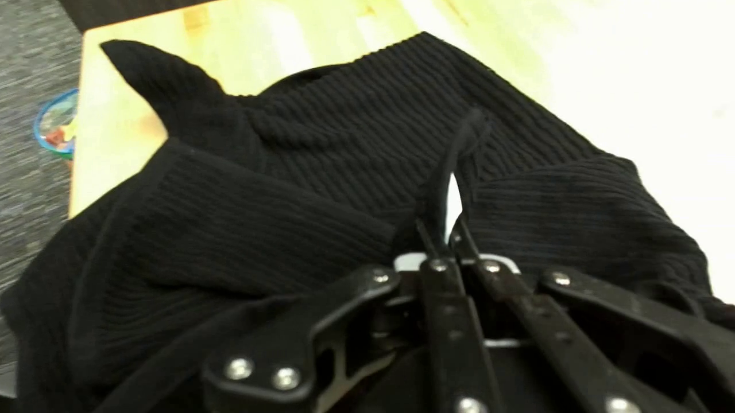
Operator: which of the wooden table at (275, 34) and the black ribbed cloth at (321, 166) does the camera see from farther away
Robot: the wooden table
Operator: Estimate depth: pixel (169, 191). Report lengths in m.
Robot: 0.255 m
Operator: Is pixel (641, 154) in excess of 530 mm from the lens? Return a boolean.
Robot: false
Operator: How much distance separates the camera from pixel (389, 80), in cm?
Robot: 32.5 cm
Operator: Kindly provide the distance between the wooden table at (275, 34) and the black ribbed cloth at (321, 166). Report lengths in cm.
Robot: 18.6 cm
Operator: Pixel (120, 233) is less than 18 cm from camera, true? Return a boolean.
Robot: false
